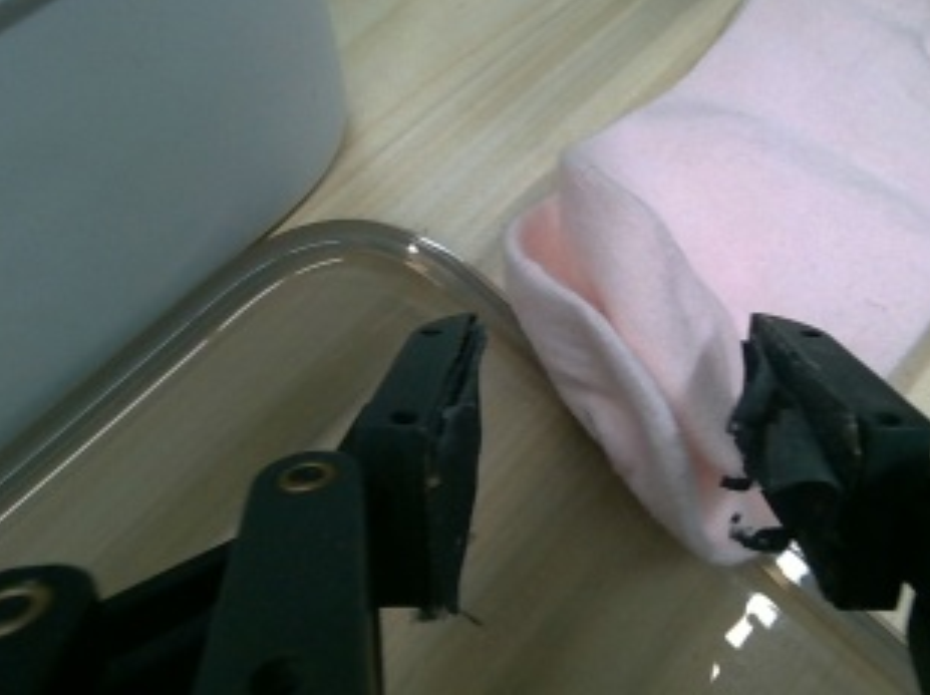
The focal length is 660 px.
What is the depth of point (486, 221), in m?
0.151
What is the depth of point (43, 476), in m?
0.126
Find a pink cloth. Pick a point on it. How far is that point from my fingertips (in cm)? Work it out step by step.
Where the fingertips would meet: at (611, 377), depth ≈ 11.4 cm
Pink cloth: at (877, 142), depth ≈ 15.6 cm
Ahead = object depth - fingertip depth = 15.6 - 11.4 = 4.2 cm
Right of the fingertips ≈ 6.7 cm
Down from the fingertips ≈ -5.3 cm
Straight-line distance = sqrt(ahead^2 + right^2 + down^2) = sqrt(4.2^2 + 6.7^2 + (-5.3)^2) = 9.5 cm
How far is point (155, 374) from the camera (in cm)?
13.2
